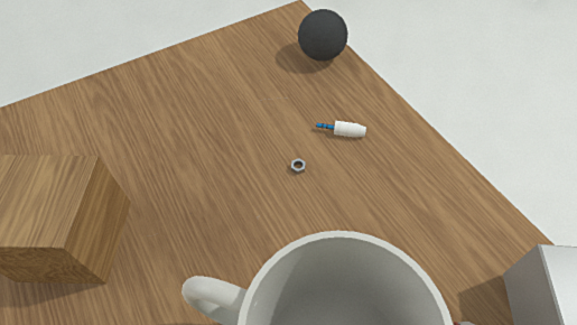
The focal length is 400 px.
**Question:** farther from camera: the cube at (47,220) than the nut at (298,163)?
**Answer:** No

**Question:** Identify the one closer to the camera: the block at (574,302) or the plug at (345,129).
**Answer:** The block

**Question:** Can you tell if the ball at (323,35) is more than 10 centimetres away from the camera?
**Answer:** Yes

